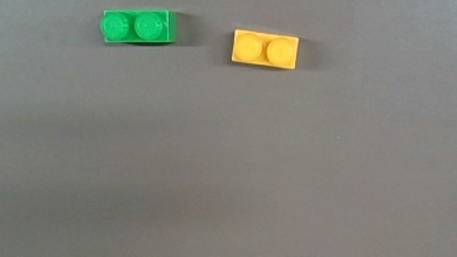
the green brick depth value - 18.7 in
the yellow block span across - 1.3 in
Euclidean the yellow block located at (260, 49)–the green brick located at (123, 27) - 5.1 in
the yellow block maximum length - 2.3 in
